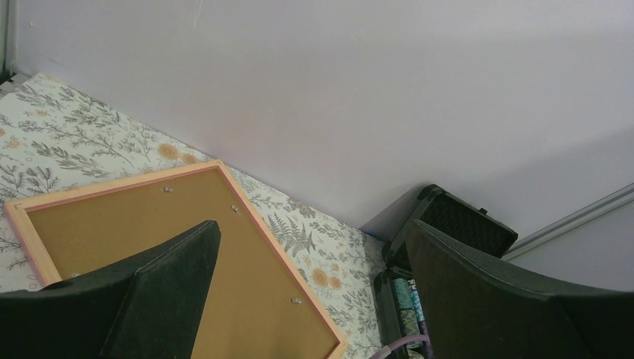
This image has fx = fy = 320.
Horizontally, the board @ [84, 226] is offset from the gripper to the left.
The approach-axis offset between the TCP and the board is 15.3 cm.
